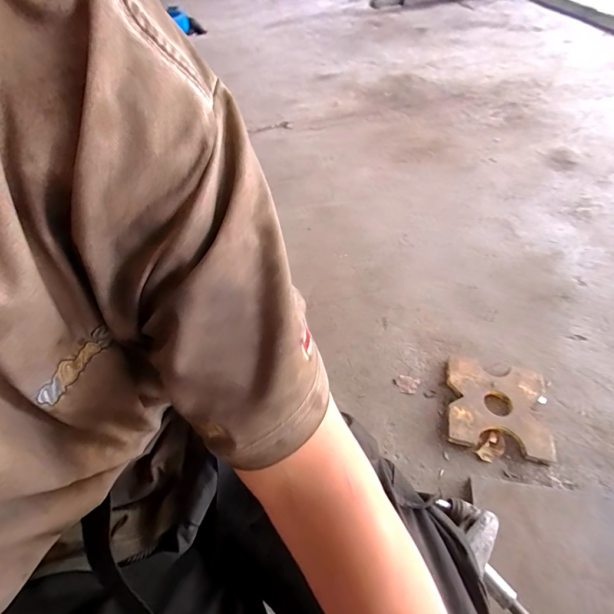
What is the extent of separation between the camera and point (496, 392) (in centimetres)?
72.7

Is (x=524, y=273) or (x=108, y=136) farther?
(x=524, y=273)

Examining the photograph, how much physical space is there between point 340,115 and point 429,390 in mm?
1357

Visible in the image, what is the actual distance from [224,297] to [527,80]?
2102mm

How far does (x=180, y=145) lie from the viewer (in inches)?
6.23

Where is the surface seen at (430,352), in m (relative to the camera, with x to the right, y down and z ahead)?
(0.273, 0.101, 0.809)

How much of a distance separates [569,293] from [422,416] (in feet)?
1.714

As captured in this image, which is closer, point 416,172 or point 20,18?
point 20,18

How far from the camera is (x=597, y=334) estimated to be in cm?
83.3

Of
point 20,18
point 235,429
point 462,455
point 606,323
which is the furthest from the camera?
point 606,323

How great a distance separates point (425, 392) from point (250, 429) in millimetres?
644

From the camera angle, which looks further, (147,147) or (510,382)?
(510,382)

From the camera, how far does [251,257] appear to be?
0.603ft

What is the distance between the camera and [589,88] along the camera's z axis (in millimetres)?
1568

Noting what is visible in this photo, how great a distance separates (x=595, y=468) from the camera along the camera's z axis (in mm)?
655

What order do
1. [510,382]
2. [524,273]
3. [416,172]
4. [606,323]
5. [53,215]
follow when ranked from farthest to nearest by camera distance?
1. [416,172]
2. [524,273]
3. [606,323]
4. [510,382]
5. [53,215]

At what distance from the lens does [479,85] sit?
1.672 meters

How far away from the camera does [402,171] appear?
1265 millimetres

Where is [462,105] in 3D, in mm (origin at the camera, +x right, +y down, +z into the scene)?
(686, -889, 1614)

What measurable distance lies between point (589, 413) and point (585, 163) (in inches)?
38.89

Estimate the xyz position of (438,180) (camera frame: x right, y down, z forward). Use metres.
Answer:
(0.437, -0.421, 1.212)

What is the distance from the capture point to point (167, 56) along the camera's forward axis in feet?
0.508

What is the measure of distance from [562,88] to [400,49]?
2.839 ft
